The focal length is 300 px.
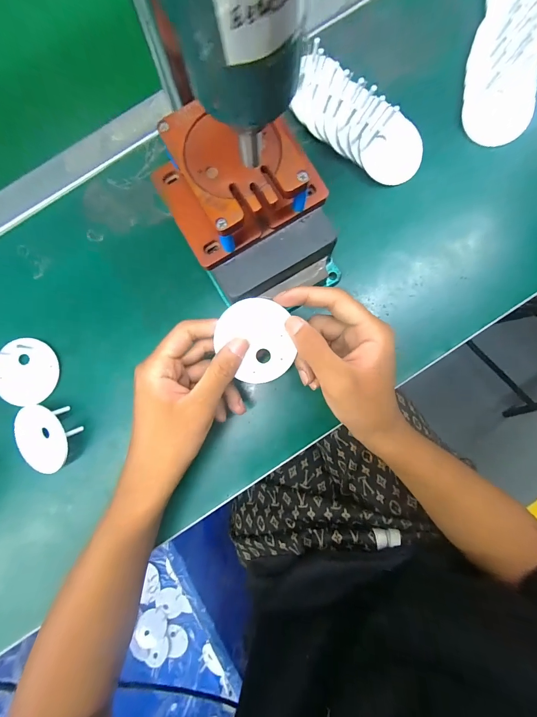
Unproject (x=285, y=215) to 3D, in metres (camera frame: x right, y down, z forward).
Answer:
(0.013, -0.109, 0.232)

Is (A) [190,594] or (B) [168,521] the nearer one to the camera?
(B) [168,521]

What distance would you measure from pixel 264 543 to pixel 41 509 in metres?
0.264

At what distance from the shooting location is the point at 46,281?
0.307 m

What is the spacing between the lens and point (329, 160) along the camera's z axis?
0.308 metres

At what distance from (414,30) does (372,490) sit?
0.493m

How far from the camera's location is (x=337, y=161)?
12.09 inches

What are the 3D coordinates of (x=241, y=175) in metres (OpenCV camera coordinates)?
(-0.017, -0.119, 0.199)

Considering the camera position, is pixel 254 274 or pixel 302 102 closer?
pixel 254 274

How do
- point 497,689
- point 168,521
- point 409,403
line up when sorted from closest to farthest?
1. point 497,689
2. point 168,521
3. point 409,403

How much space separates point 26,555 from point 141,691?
562 millimetres

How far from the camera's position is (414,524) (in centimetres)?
35.9

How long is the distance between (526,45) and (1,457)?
2.015 feet

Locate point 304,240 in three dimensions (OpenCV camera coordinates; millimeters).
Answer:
(28, -93, 240)

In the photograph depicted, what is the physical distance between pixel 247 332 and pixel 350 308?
0.255 ft

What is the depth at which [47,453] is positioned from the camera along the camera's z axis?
27.5 cm

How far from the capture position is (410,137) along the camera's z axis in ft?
0.966

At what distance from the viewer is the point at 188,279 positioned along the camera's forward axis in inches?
12.24

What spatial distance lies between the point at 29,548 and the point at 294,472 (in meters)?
0.297

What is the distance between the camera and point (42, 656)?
23.2cm

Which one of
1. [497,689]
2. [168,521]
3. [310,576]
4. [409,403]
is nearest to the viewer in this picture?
[497,689]

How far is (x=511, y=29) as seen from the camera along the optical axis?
0.911 feet

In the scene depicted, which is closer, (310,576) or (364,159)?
(364,159)
